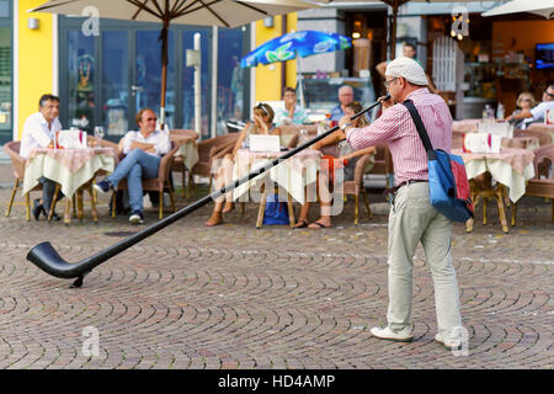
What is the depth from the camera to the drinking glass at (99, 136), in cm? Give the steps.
Edge pixels: (99, 125), (99, 147)
Physical span across the line of sight ≈ 25.1 cm
Apparent span = 147 - 125 = 22 px
Focal length ≈ 940 px
Depth = focal length * physical span / apparent span = 940 * 25.1 / 22 = 1072.5 cm
